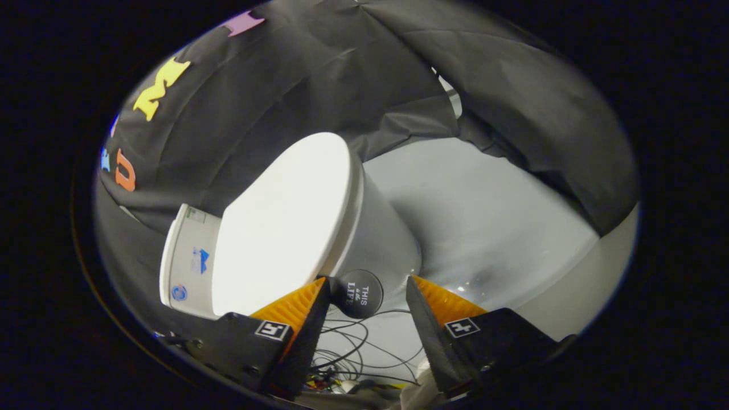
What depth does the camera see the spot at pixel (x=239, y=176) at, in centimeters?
Roughly 80 centimeters.
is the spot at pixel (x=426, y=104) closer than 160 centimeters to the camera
Yes.
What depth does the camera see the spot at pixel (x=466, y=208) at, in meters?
Roughly 0.52 meters.
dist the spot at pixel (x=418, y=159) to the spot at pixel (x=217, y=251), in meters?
Roughly 0.81 meters.
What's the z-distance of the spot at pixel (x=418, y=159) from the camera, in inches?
Roughly 29 inches.
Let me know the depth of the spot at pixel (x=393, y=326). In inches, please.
Roughly 17 inches.
